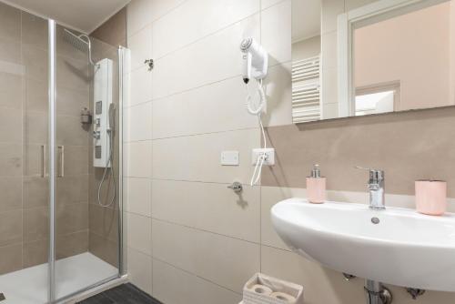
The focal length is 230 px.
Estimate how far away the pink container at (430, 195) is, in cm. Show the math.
Endpoints: (430, 180), (430, 215)
Real span ≈ 10.8 cm
Span in pixels = 215 − 180 = 35 px
Distance = focal length × real span / span in pixels = 230 × 10.8 / 35 = 71.0 cm
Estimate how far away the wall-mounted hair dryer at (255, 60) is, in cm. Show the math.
Endpoints: (252, 38), (256, 80)
Real span ≈ 19.6 cm
Span in pixels = √((256 − 252)² + (80 − 38)²) = 42 px
Distance = focal length × real span / span in pixels = 230 × 19.6 / 42 = 107.3 cm
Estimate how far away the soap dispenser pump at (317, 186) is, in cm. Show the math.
Endpoints: (316, 163), (316, 203)
Real span ≈ 16.0 cm
Span in pixels = 203 − 163 = 40 px
Distance = focal length × real span / span in pixels = 230 × 16.0 / 40 = 92.0 cm
